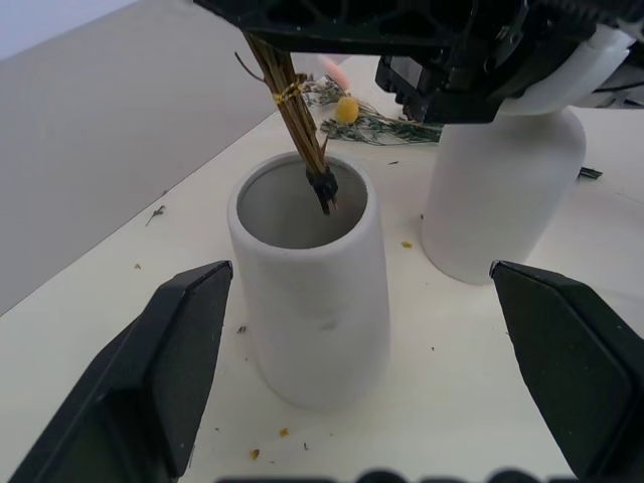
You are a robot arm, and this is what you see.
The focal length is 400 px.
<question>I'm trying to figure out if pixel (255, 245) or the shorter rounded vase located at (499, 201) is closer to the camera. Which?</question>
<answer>pixel (255, 245)</answer>
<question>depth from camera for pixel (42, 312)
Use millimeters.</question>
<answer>287mm</answer>
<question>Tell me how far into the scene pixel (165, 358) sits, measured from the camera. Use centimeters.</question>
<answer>6.3cm</answer>
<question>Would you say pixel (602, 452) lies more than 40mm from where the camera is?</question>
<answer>yes</answer>
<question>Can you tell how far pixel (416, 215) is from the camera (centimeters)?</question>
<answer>31.9cm</answer>
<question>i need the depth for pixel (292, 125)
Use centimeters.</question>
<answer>13.0cm</answer>
